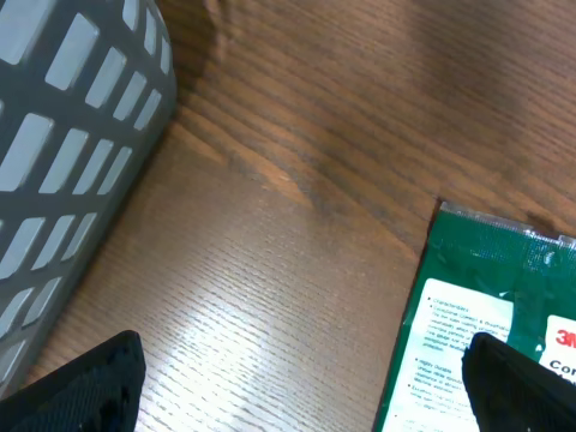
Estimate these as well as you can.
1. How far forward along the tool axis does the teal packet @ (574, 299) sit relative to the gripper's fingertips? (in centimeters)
10.2 centimeters
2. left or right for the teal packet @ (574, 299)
right
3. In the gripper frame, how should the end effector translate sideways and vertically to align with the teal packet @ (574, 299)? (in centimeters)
right 15.3 centimeters, down 6.4 centimeters
